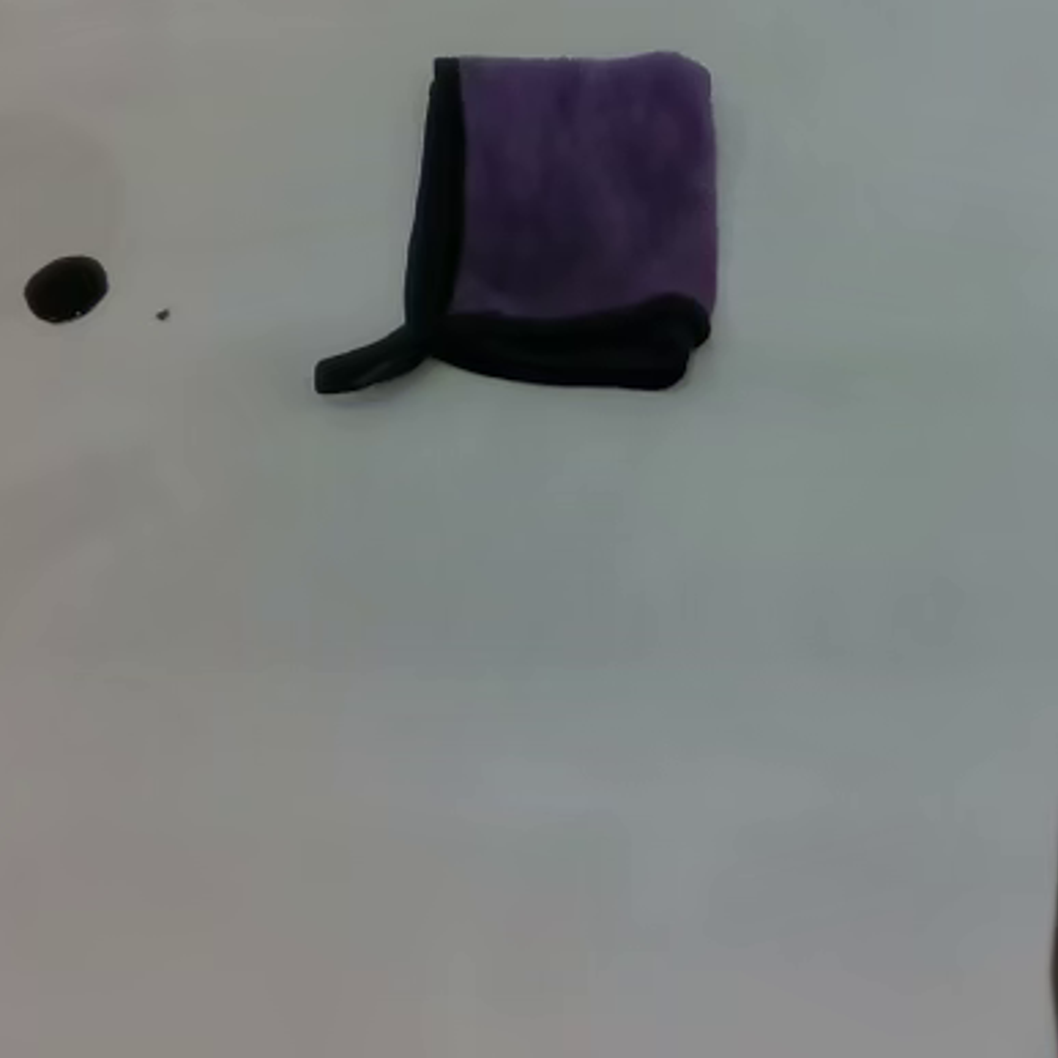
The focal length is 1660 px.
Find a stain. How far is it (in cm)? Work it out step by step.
Location: (66, 291)
Edge pixels: (29, 301), (104, 276)
Apparent size = √((104 − 29)² + (301 − 276)²) = 79 px
Actual size ≈ 2.6 cm
Depth = focal length × actual size / apparent size = 1660 × 2.6 / 79 = 54.6 cm
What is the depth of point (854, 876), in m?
0.468
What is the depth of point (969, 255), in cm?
57.8
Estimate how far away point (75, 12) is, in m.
0.638
